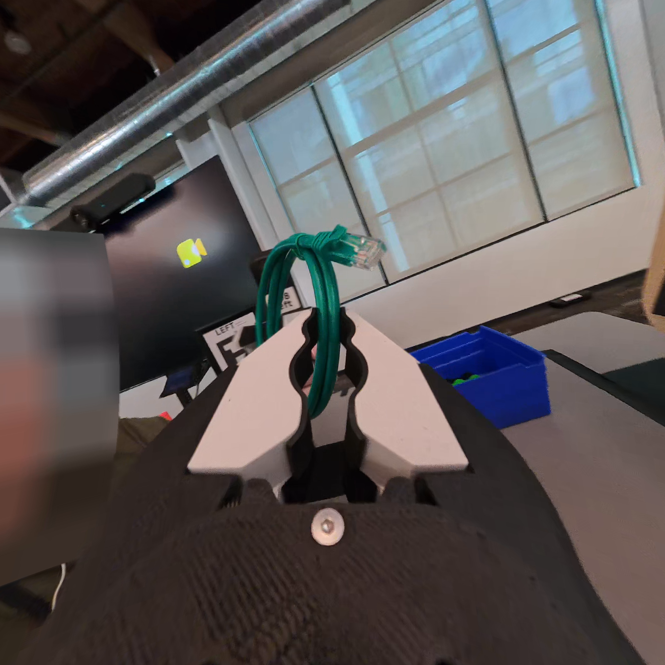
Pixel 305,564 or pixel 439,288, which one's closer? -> pixel 305,564
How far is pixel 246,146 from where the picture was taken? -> ~2.80 metres
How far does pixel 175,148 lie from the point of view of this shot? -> ~2.80 metres
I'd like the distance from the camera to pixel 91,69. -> ~2.34 metres
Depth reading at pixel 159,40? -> ~2.29 metres
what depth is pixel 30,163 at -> ~2.91 metres
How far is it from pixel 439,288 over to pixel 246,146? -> ~2.42 metres
